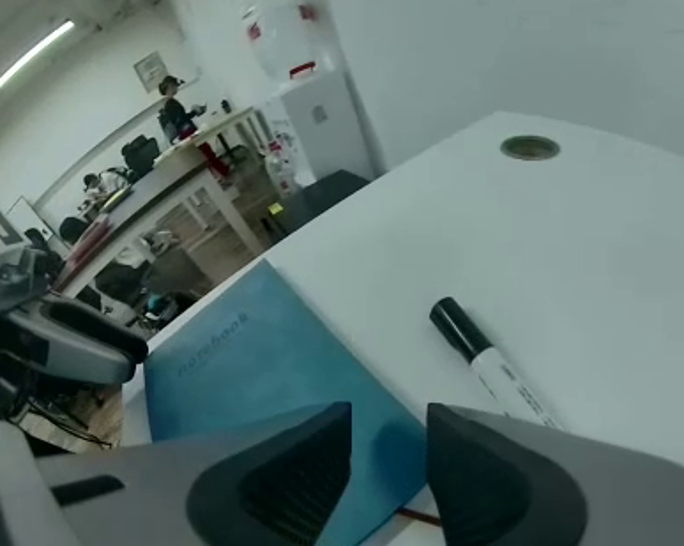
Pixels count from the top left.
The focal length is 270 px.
please estimate depth for the black-capped white marker seen at <495, 364>
Tell me briefly. Answer: The black-capped white marker seen at <495, 364> sits about 10.8cm away.
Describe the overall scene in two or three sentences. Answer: A gripper is held over a white table with a blue notebook and a black-capped white marker on it. Behind the table is a room with a water dispenser, a long table, chairs and a person standing near the far wall. Part of some robotic equipment is visible at the left edge.
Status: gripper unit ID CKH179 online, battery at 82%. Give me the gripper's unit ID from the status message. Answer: The gripper's unit ID is CKH179.
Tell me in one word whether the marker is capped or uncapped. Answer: Capped
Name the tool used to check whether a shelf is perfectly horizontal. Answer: A spirit level
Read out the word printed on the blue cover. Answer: The word "notebook"
Estimate how far from the lens the surface at <538, 184> is. Tell me briefly. Answer: 20.0cm.
